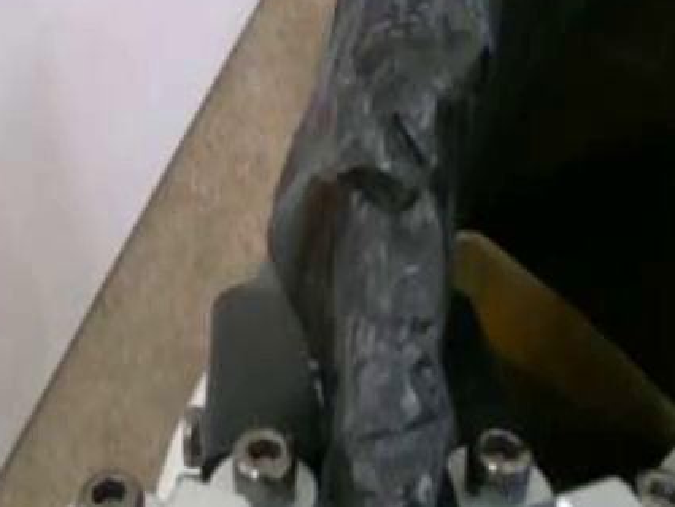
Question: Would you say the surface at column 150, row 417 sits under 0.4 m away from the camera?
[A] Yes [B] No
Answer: B

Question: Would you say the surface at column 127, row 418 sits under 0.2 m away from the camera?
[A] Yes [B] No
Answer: B

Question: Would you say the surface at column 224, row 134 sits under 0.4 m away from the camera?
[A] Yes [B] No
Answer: B

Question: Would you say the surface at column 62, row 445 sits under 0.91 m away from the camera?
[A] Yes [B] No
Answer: A

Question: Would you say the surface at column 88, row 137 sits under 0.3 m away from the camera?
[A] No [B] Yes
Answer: A

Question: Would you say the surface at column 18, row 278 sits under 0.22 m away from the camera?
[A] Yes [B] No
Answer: B

